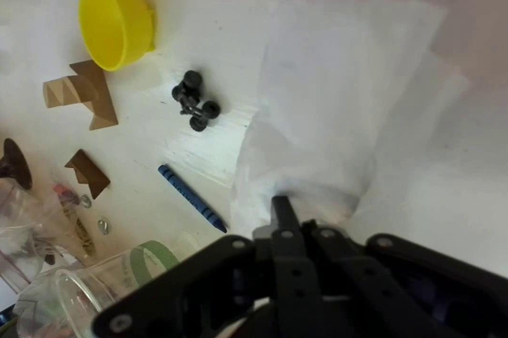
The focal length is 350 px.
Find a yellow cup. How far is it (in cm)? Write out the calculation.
Position in the image: (116, 20)
Edges: (82, 35), (153, 35)
Span in pixels = 153 - 82 = 71 px
Real span: about 5.6 cm
Depth = focal length * real span / span in pixels = 350 * 5.6 / 71 = 27.6 cm
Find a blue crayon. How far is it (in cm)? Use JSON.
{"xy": [175, 181], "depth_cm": 31.8}
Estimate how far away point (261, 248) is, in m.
0.13
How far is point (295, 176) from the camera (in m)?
0.16
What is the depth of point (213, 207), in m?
0.31
